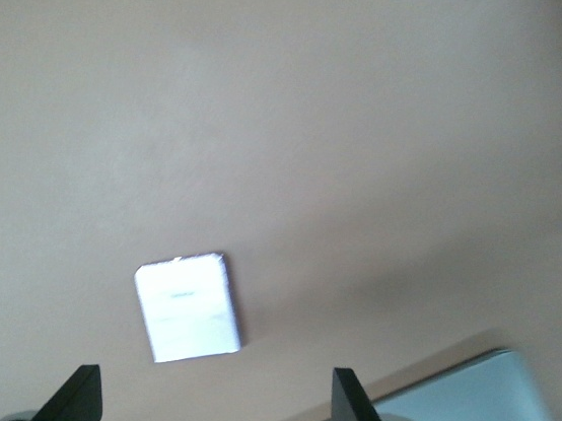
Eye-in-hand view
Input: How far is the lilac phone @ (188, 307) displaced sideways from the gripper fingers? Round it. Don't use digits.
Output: four centimetres to the left
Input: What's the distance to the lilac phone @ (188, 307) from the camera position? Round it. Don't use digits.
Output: thirty-three centimetres
